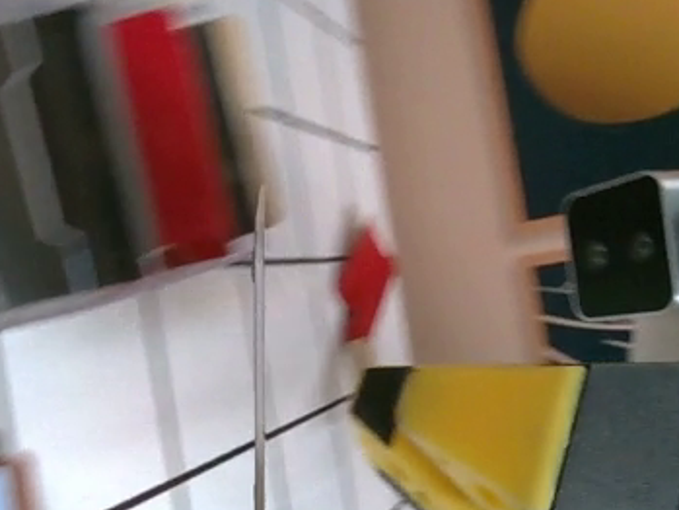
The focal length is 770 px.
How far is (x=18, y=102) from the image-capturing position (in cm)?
24.5

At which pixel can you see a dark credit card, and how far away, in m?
(30, 154), 0.246 m

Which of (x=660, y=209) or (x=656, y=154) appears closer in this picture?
(x=660, y=209)

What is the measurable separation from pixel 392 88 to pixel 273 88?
10.25 inches

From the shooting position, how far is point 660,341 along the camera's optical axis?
246mm

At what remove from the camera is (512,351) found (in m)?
0.729

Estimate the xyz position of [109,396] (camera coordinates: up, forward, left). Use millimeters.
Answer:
(-59, 311, 96)

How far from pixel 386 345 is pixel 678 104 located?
1.061 ft

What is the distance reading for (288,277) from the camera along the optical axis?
1.639 ft

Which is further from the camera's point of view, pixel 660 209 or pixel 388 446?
pixel 660 209

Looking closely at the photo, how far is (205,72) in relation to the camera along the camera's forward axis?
0.980 ft

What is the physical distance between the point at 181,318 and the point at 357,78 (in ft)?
1.309

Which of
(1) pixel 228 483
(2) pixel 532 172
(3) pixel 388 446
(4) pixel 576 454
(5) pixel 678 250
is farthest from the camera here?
(2) pixel 532 172

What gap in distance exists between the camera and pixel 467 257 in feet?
2.432

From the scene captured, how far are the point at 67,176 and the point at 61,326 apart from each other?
0.073 meters

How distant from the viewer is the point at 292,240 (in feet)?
1.695

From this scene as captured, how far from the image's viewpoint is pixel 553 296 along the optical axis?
2.360ft

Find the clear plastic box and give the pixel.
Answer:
(100, 145)

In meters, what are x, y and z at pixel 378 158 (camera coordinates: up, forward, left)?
(0.090, 0.740, -0.035)
